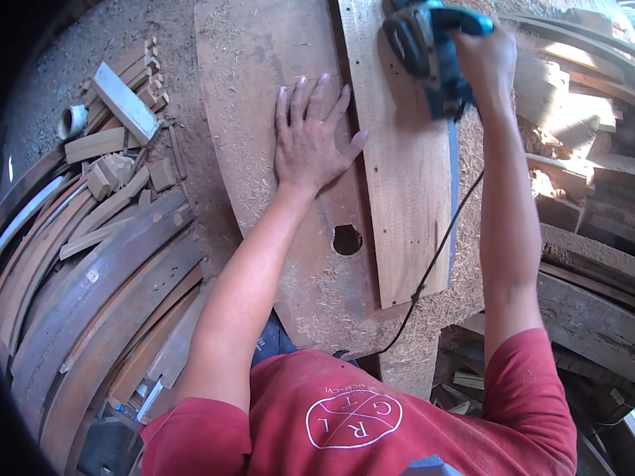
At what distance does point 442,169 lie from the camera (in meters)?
0.39

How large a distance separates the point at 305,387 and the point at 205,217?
1.01 metres

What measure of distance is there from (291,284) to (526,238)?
1.371 ft

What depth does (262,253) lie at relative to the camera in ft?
1.00

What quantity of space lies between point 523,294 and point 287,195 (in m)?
0.35

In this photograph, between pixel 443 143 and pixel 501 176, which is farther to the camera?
pixel 443 143

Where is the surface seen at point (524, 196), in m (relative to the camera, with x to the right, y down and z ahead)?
(0.236, -0.053, 0.206)

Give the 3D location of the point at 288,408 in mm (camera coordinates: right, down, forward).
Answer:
(-41, 191, 228)

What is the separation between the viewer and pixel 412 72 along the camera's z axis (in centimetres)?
29.2

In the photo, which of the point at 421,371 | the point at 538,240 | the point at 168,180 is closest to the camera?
the point at 538,240

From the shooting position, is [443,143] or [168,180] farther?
[168,180]

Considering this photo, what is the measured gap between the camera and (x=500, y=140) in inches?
7.90

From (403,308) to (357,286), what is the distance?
0.14 m

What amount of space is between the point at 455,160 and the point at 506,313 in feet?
0.96

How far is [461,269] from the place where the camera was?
0.51 metres

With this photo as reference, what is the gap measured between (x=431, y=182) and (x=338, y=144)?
17.9 centimetres

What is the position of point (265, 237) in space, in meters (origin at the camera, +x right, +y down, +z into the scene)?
(-0.069, -0.002, 0.321)

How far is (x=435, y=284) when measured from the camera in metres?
0.50

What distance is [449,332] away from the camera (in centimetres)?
118.6

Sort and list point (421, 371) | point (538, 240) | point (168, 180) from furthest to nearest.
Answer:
1. point (168, 180)
2. point (421, 371)
3. point (538, 240)

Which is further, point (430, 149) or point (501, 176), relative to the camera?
point (430, 149)

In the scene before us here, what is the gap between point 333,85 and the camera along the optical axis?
0.35 m

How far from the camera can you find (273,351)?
0.51 metres
